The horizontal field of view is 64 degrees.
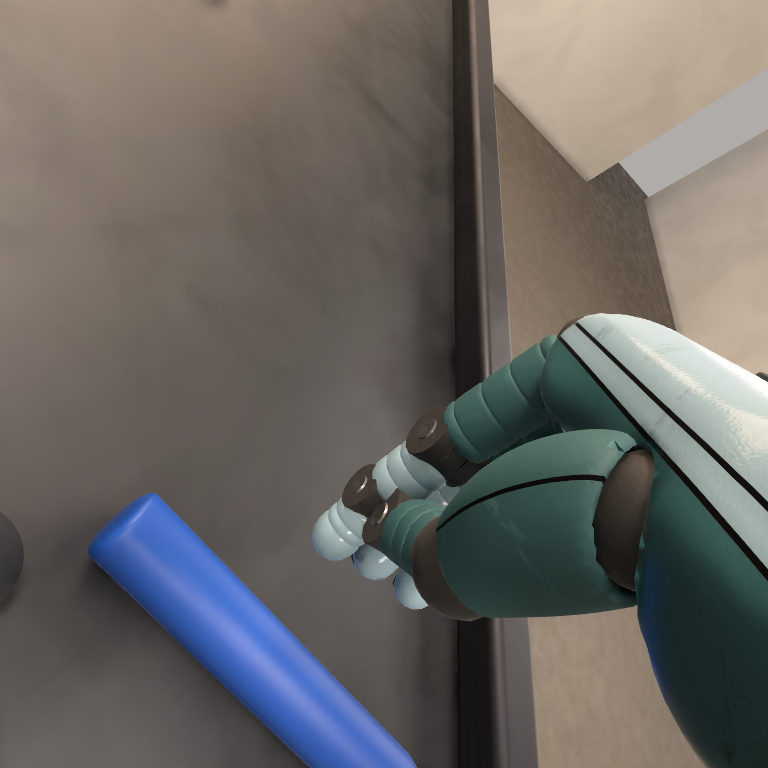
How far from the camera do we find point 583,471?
3.11 inches

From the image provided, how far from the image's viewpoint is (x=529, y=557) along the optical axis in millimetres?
83

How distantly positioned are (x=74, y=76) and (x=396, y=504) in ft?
0.638

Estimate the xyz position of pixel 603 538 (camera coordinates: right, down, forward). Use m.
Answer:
(0.028, 0.019, 0.077)

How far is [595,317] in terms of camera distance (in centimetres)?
11.3

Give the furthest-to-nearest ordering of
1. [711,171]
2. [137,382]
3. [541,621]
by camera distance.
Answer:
[711,171]
[541,621]
[137,382]

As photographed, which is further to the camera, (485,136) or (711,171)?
(711,171)

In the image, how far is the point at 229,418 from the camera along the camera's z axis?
0.210 metres

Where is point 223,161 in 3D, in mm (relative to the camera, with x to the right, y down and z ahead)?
(-66, -92, 252)

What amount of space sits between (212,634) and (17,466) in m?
0.067

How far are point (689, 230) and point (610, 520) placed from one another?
429.3 cm

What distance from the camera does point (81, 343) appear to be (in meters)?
0.183

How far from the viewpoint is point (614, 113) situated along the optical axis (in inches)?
120.27

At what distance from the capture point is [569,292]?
267.8cm

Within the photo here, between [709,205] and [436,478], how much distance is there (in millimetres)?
4305

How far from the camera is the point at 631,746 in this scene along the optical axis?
178.3 centimetres

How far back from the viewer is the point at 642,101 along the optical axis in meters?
2.992

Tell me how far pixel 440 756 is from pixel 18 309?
0.205 metres

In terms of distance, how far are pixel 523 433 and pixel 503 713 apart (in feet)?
0.467

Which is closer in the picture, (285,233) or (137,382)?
(137,382)

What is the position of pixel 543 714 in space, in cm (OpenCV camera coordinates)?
(40.9, 84.7, 156.4)

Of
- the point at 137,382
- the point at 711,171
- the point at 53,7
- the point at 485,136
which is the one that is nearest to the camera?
the point at 137,382

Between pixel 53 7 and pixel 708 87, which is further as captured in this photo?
pixel 708 87
